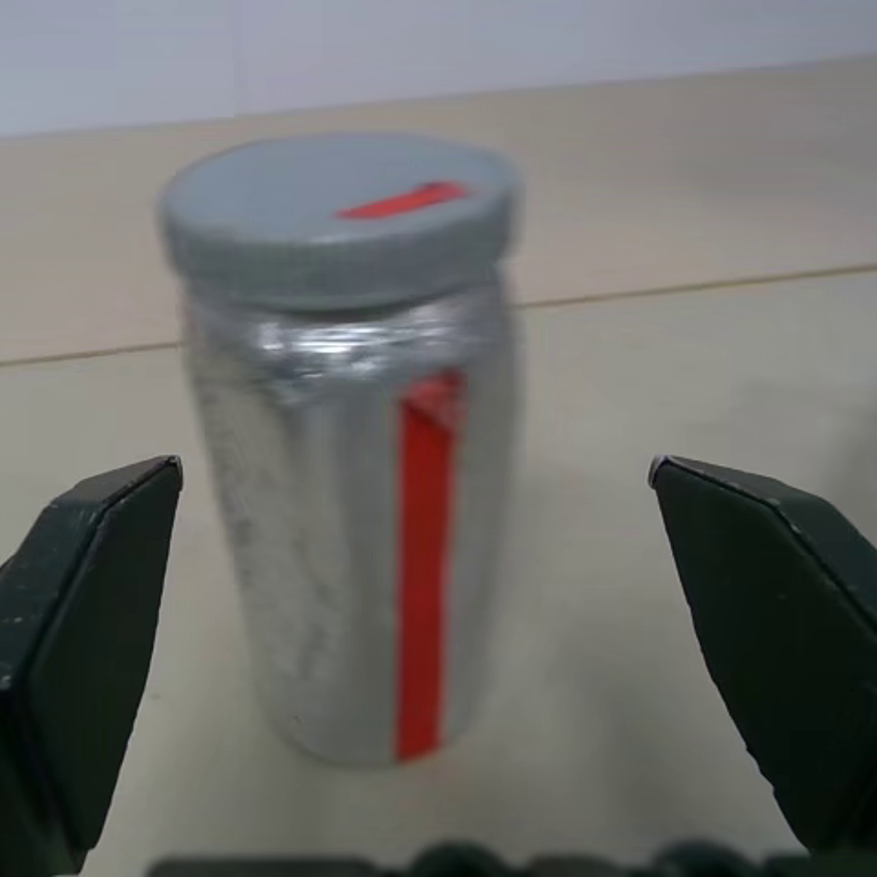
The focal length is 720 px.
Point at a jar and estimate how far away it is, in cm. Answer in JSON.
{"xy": [348, 457], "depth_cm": 10.2}
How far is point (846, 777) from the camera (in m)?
0.064
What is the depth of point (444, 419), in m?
0.105
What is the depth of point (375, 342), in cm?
9.5
